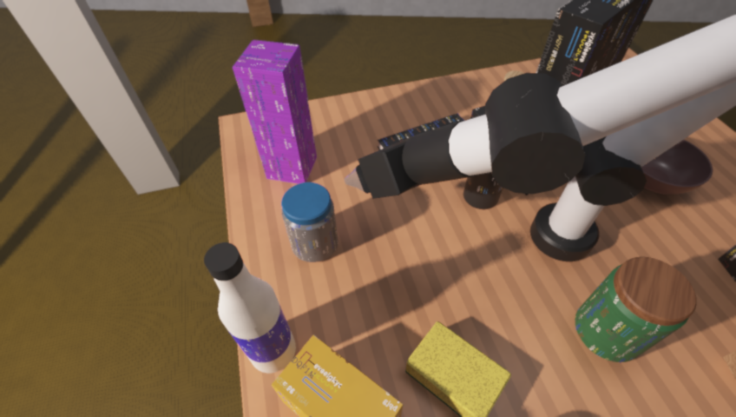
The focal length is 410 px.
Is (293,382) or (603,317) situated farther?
(603,317)

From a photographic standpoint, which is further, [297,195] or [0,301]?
[0,301]

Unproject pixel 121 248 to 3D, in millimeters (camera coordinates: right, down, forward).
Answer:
(-957, 153, 1594)

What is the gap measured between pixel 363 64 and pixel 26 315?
189.9 centimetres

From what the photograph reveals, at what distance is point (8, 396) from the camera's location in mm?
1261

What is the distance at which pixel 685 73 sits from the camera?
1.081ft

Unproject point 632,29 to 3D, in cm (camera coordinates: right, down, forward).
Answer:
(36.9, -24.9, 57.4)

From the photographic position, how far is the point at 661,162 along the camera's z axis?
0.73m

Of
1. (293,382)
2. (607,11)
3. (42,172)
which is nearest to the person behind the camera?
(293,382)

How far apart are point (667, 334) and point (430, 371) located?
26.2 cm

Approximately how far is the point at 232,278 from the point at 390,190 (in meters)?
0.19

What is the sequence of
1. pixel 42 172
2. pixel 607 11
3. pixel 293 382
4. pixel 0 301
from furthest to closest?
pixel 42 172
pixel 0 301
pixel 607 11
pixel 293 382

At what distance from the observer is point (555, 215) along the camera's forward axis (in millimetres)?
600

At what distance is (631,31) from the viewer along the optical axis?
576mm

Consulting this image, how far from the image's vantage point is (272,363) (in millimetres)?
499

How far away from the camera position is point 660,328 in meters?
0.44

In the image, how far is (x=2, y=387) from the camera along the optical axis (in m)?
1.28

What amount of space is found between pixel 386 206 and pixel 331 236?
0.14m

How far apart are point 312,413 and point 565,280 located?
1.315 feet

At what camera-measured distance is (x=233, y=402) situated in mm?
1240

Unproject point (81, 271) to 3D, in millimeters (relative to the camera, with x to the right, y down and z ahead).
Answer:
(-1068, 234, 1531)

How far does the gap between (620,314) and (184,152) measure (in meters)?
1.89

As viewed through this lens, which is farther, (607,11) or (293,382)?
(607,11)
